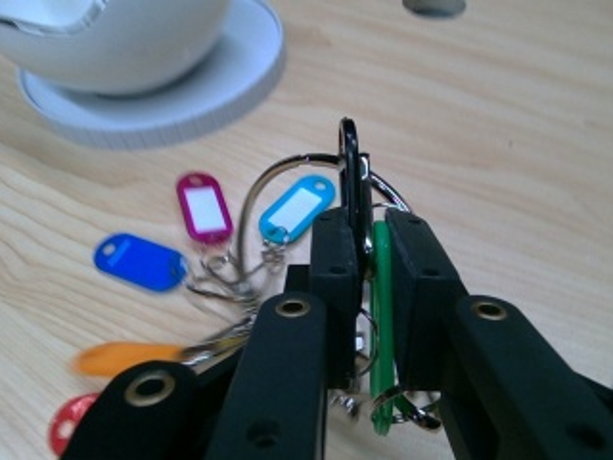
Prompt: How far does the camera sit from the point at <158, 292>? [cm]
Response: 19 centimetres

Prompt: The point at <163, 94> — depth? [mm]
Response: 247 millimetres

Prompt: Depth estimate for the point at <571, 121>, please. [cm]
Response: 24 centimetres

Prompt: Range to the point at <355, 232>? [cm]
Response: 10 centimetres

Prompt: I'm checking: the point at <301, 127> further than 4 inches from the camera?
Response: Yes

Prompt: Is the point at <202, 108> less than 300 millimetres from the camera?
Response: Yes

